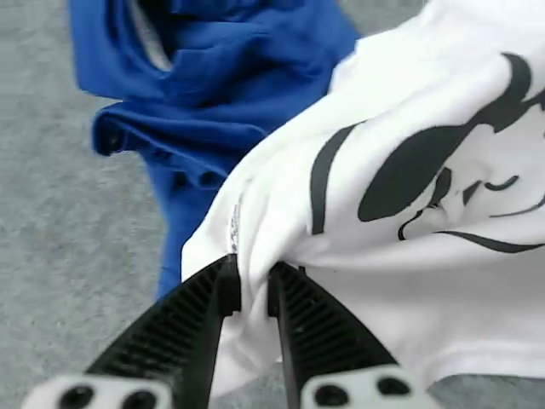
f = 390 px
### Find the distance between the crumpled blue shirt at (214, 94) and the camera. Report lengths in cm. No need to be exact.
19 centimetres

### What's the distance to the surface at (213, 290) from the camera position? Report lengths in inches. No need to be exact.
4 inches

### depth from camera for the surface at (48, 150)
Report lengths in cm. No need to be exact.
26 centimetres

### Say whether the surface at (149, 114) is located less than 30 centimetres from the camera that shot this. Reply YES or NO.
YES

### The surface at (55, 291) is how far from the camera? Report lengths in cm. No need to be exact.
25 centimetres

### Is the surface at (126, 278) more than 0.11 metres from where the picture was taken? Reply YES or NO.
YES

